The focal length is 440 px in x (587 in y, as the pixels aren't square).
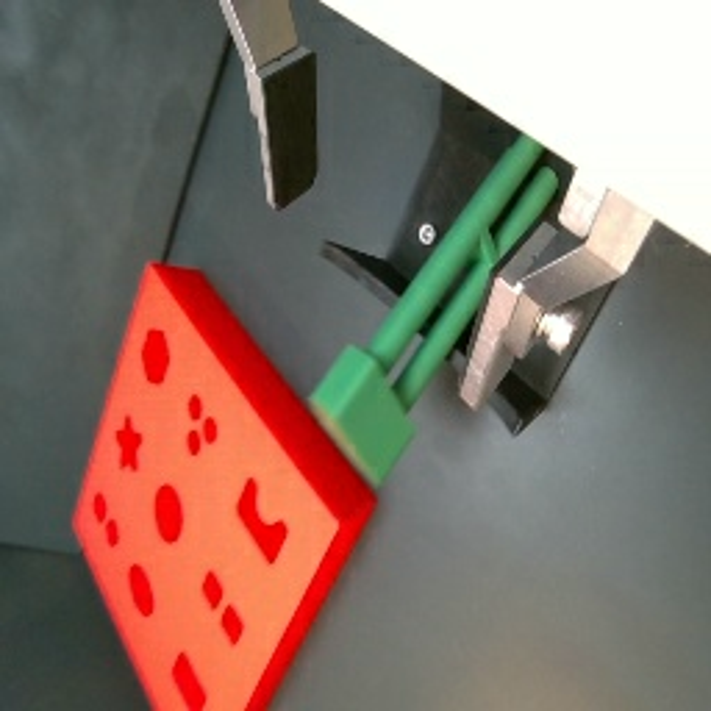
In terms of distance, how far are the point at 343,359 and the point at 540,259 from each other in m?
0.10

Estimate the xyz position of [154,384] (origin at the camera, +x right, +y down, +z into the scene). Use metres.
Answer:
(-0.158, 0.016, 0.356)

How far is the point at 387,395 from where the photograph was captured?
0.19 m

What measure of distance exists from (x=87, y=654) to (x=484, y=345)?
514 millimetres

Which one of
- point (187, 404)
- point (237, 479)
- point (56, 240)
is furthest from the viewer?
point (56, 240)

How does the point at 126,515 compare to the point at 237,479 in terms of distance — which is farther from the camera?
the point at 126,515

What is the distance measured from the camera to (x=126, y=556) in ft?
1.25

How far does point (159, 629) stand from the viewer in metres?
0.36

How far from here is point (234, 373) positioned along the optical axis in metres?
0.31

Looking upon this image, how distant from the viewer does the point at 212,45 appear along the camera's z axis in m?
0.36

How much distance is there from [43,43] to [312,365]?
28.7cm

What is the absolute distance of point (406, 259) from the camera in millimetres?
280

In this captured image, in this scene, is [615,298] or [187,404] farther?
[187,404]

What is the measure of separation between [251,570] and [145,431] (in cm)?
13.6

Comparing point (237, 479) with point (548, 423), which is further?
point (237, 479)

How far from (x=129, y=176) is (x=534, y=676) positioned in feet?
1.38

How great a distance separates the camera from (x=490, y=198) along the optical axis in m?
0.20

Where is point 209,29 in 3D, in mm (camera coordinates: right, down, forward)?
(-114, -205, 357)

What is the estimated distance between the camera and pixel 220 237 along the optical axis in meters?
0.38

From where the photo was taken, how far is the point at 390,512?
11.73 inches

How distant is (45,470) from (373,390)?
45.0 cm

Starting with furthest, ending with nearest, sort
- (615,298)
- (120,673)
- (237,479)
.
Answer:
1. (120,673)
2. (237,479)
3. (615,298)

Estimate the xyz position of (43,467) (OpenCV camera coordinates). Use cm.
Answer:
(-32.9, 8.9, 46.5)
